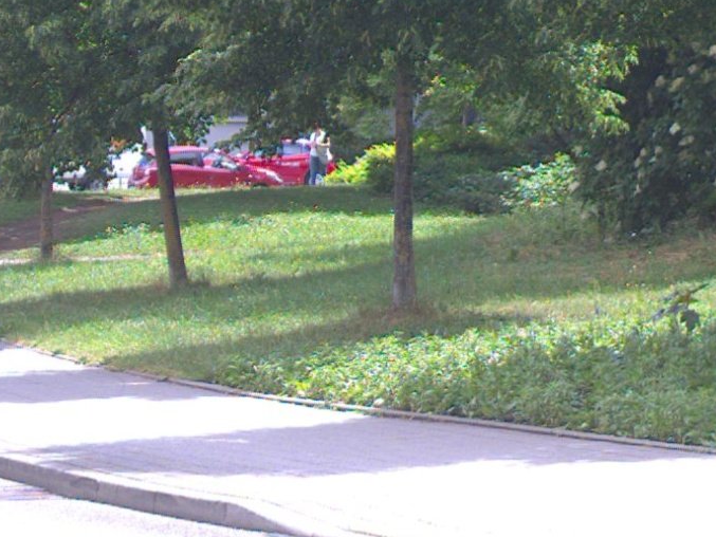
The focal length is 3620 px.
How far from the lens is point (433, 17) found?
1227 inches

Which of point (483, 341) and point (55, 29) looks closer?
point (483, 341)

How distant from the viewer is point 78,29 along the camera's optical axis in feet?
128

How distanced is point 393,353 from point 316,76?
513 centimetres

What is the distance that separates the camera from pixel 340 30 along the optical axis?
107 ft

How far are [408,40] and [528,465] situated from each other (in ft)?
36.8

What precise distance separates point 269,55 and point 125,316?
6.14 m

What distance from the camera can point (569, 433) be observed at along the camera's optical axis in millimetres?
22446

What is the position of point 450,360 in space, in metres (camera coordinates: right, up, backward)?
(0.67, -0.67, -26.33)

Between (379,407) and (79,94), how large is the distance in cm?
1483

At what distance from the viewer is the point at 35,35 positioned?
39.1 meters

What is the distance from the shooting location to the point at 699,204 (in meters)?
38.4

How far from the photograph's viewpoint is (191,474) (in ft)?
67.1

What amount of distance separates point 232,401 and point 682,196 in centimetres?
1171

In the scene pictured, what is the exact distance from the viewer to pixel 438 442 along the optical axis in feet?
75.2

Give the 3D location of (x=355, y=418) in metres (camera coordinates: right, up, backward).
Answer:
(-0.01, -1.05, -25.47)

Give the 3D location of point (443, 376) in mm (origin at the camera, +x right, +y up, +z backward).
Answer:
(594, -751, -25292)

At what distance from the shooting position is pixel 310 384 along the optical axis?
27.4 m

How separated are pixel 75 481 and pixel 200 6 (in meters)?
11.4
